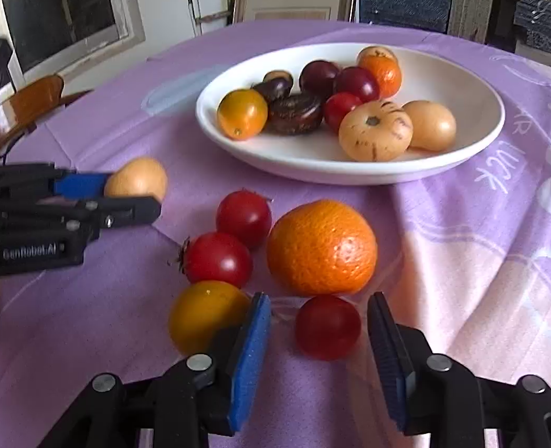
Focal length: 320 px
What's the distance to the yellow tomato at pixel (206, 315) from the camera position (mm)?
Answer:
118 millimeters, roughly.
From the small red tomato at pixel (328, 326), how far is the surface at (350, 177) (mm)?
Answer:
roughly 85 millimeters
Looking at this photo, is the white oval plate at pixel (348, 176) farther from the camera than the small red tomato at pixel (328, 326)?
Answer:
Yep.
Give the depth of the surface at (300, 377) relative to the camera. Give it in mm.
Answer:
Looks like 125 millimeters.
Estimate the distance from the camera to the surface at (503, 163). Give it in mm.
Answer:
That's 203 millimeters.
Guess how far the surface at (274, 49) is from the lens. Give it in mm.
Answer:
Depth: 465 millimeters.
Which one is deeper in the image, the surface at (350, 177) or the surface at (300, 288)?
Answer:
The surface at (350, 177) is more distant.
